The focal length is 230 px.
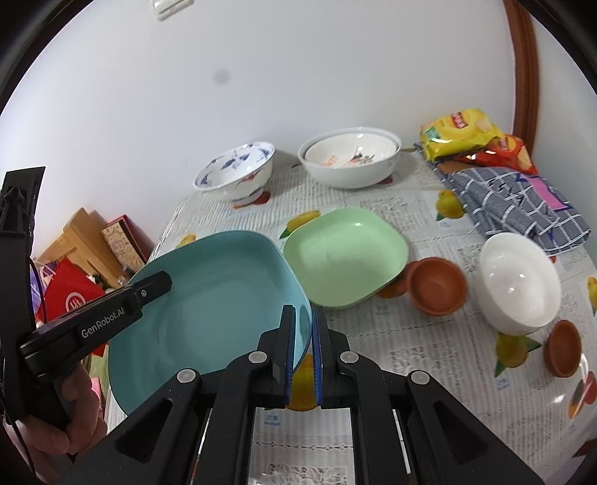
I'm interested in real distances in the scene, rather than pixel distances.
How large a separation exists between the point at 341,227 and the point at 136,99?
59.8 centimetres

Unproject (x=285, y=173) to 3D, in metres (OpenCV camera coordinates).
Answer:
(-0.042, -0.188, 0.513)

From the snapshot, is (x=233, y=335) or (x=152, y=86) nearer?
(x=233, y=335)

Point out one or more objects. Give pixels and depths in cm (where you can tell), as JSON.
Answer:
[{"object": "plain white bowl", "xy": [518, 283]}, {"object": "green plate", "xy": [346, 257], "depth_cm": 31.0}, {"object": "blue-patterned bowl", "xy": [234, 172], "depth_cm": 50.5}, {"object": "teal plate", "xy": [209, 298], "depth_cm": 16.6}, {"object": "checked cloth", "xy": [514, 201]}]

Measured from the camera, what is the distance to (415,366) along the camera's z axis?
0.20 m

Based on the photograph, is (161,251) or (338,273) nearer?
(338,273)

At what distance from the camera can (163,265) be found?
0.17 meters

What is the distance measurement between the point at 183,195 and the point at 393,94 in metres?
0.61

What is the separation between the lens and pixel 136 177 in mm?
534

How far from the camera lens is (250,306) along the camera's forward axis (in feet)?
0.51

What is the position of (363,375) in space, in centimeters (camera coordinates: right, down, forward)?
(1.9, 3.9, 6.5)

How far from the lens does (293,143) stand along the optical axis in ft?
1.63

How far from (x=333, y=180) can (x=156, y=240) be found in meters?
0.69

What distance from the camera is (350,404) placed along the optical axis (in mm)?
63

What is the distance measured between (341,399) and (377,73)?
0.55m

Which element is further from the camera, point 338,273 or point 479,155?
point 479,155

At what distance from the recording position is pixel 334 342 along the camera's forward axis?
0.284ft

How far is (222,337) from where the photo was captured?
0.15 m
